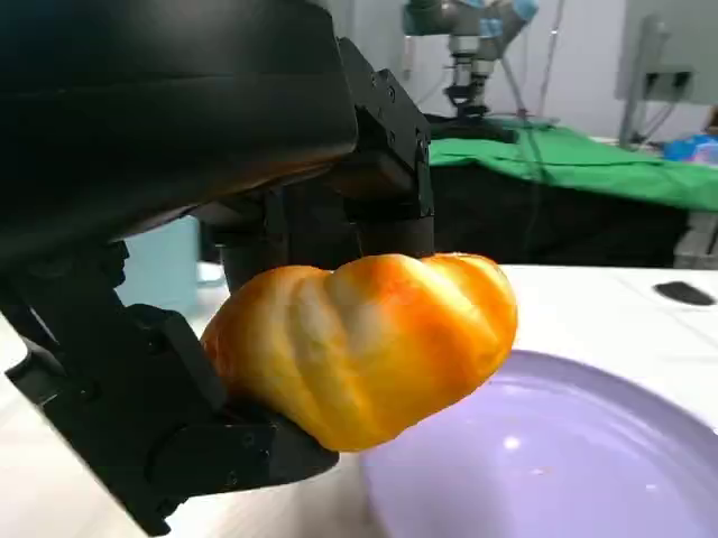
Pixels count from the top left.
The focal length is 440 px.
### Point x=539, y=291 — depth, in m?
0.501 m

### Point x=587, y=312 — depth, in m?
0.461 m

### Point x=460, y=22 — depth, in m?
1.095 m

### Point x=383, y=470 — depth, in m?
0.238 m

